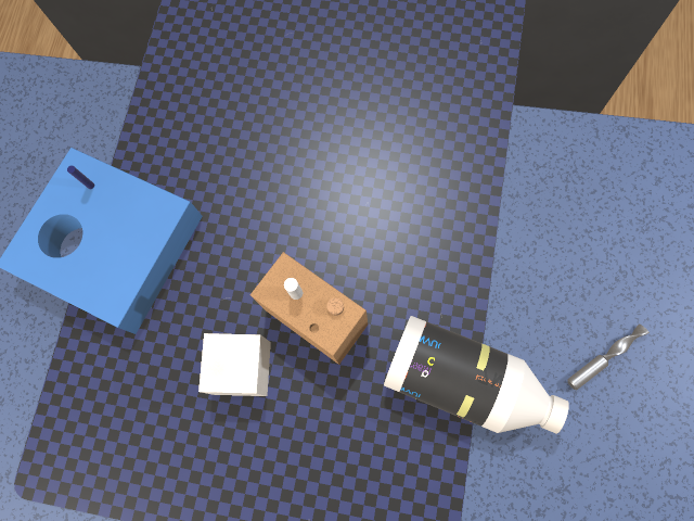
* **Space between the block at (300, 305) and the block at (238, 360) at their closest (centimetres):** 2.2
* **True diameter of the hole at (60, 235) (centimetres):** 4.5
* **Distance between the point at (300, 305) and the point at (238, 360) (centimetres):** 7.7
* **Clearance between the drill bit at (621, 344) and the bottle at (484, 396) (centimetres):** 2.8
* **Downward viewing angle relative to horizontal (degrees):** 74
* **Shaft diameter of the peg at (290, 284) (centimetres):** 1.1
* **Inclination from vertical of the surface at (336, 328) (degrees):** 90
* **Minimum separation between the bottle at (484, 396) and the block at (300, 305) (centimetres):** 3.6
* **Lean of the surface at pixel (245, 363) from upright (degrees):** 90
